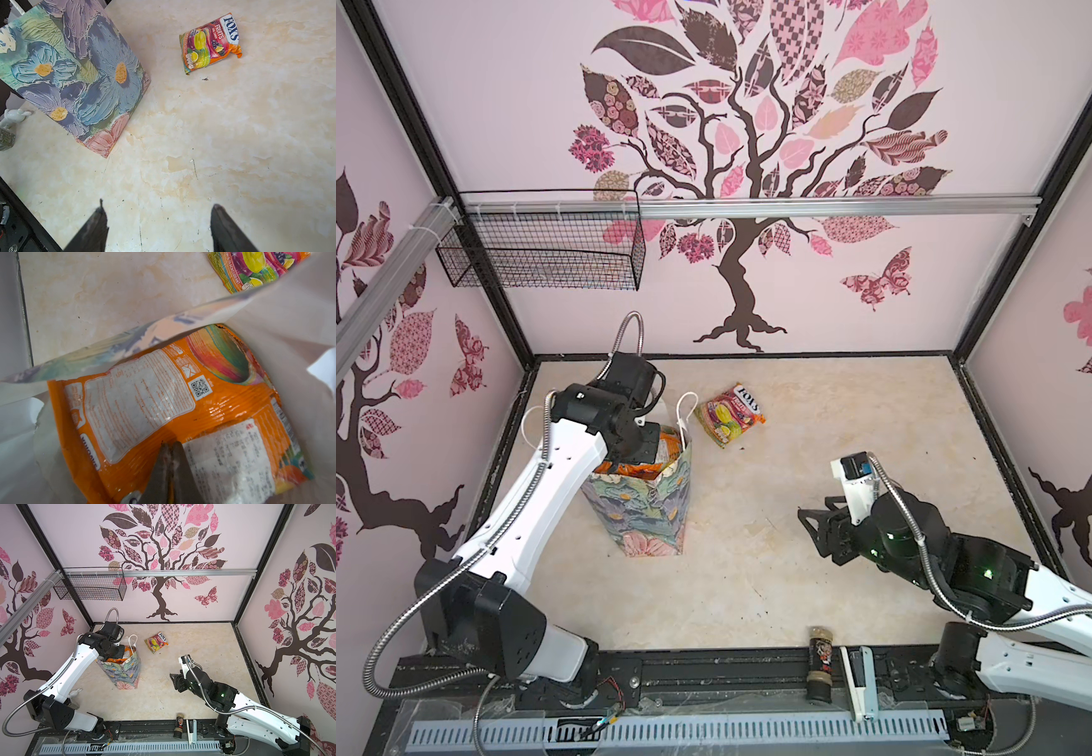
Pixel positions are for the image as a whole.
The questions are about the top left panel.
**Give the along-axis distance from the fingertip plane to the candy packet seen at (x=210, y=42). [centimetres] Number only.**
36.8

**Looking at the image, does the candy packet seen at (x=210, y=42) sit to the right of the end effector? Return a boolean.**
true

